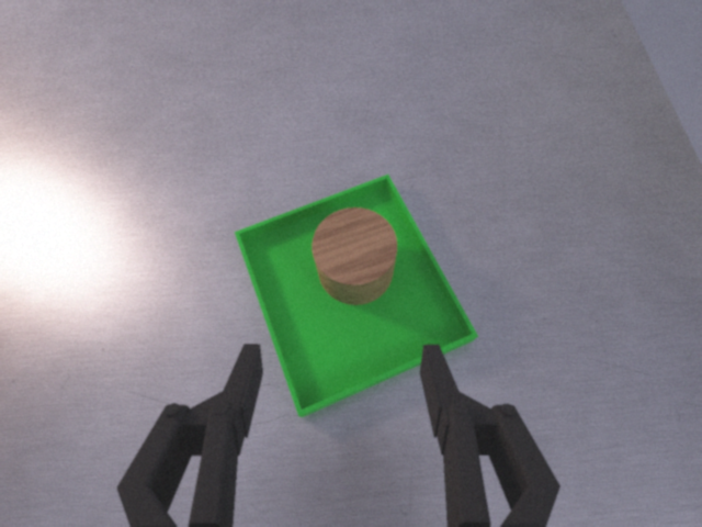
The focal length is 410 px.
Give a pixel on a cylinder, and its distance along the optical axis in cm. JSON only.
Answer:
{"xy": [354, 255], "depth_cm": 27.1}

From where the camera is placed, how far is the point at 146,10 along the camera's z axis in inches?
17.43

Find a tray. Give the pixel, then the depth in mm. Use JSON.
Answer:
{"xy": [337, 332], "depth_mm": 296}

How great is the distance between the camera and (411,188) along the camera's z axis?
1.132 feet

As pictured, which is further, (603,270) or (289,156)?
(289,156)

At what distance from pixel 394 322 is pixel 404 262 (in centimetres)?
4.7

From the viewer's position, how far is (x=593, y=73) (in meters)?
0.389

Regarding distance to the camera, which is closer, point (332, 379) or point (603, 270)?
point (332, 379)

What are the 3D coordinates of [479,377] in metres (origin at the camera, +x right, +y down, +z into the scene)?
(0.089, 0.078, 0.283)

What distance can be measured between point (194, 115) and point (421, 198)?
224 millimetres

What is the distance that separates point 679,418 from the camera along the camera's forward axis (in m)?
0.269

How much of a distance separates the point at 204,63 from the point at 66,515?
38.9 centimetres

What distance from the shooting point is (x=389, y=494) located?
10.13 inches

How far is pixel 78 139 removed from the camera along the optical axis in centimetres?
37.6

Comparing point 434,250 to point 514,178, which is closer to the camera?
point 434,250

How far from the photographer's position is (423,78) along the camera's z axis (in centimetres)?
39.3

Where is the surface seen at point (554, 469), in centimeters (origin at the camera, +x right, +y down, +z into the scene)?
(12.9, 13.0, 26.0)

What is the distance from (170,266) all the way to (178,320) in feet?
0.149

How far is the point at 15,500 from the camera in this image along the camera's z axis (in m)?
0.262
